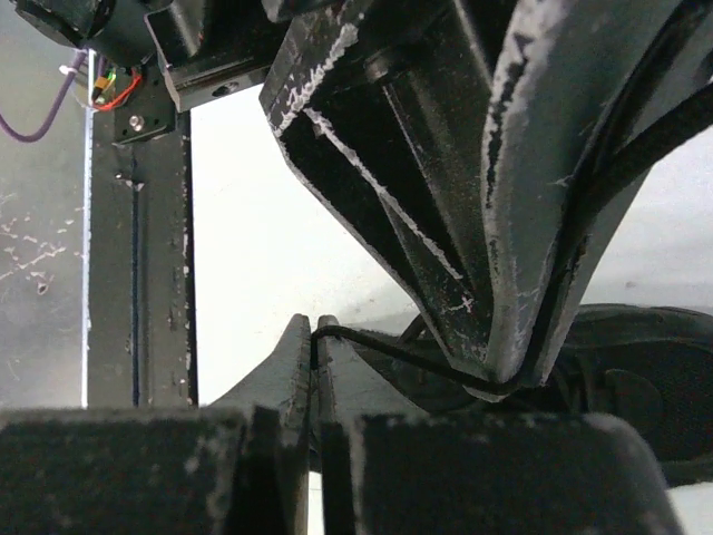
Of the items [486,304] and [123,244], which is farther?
[123,244]

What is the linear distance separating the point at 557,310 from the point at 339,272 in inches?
10.79

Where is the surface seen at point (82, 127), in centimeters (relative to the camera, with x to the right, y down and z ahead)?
(-28.8, -14.7, 47.9)

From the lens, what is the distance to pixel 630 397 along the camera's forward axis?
0.743ft

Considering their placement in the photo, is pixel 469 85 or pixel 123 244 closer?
pixel 469 85

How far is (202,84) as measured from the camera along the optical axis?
8.9 centimetres

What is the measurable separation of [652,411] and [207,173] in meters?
0.361

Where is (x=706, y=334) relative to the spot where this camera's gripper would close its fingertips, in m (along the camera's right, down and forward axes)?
(0.176, 0.013, 0.087)

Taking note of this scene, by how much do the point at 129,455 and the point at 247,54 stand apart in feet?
0.260

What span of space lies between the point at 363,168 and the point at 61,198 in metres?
0.499

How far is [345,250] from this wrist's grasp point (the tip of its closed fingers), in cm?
21.7

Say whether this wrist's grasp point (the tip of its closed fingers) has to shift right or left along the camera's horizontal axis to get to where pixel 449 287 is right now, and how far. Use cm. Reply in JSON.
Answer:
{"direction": "right", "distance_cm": 3.3}

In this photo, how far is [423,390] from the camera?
0.223 m

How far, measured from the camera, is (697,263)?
0.288m

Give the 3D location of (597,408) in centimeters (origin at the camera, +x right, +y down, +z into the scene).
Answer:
(10.9, 6.4, 22.7)

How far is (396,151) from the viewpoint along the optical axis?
0.090 metres

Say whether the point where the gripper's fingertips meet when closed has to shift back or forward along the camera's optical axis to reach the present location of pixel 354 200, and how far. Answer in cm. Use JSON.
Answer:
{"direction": "back", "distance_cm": 3.9}

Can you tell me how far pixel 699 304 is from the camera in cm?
28.5

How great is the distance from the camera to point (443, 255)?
93mm

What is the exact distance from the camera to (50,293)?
0.465m

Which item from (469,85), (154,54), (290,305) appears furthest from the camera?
(154,54)

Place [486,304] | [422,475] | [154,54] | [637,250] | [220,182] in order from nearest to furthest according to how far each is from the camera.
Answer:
[422,475] < [486,304] < [637,250] < [220,182] < [154,54]

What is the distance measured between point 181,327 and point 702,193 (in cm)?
38.1

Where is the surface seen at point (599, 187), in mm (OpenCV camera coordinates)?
(35, -11, 72)

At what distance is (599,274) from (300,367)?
25.9 cm

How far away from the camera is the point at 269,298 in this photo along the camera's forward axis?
38.1 centimetres
